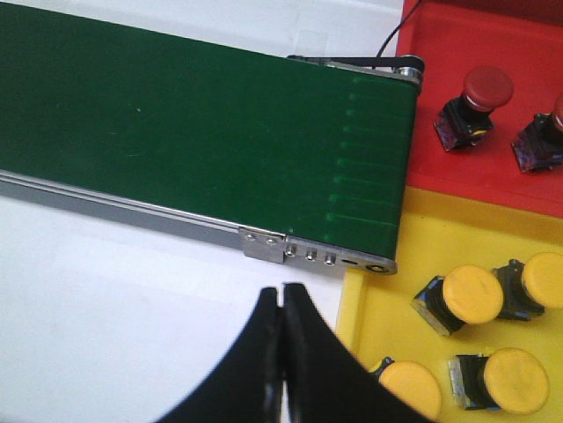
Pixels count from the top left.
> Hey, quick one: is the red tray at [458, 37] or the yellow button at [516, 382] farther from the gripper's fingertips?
the red tray
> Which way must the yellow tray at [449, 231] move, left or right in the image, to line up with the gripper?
left
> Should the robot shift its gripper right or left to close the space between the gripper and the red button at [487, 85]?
right
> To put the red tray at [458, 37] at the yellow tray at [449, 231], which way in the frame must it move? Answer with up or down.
down
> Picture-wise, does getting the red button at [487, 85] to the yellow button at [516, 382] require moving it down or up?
down
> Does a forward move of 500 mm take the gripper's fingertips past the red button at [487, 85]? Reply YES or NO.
YES
